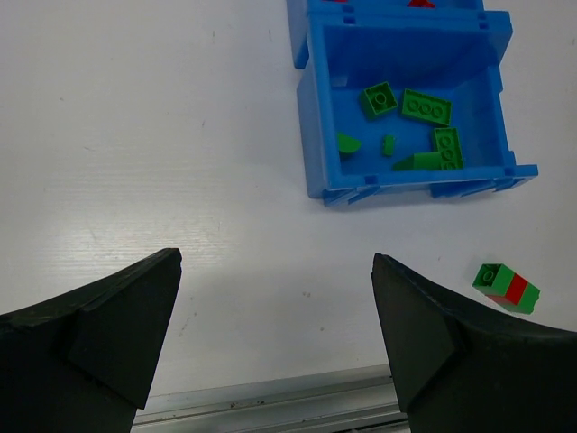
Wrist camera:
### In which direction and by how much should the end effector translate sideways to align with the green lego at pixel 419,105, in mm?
About 158 mm to the right, I think.

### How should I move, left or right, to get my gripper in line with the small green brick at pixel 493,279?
Confirmed: right.

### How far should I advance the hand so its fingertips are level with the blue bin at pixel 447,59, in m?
Close to 0.287 m.

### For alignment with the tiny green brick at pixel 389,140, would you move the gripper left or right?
Pretty sure it's right.

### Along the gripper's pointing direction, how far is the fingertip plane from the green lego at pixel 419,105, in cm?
About 28.7 cm, forward only.

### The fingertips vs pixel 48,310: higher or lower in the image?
In the image, the fingertips appear higher than pixel 48,310.

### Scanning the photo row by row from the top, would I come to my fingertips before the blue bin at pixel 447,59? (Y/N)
N.

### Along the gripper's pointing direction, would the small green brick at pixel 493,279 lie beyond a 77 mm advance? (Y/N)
Y

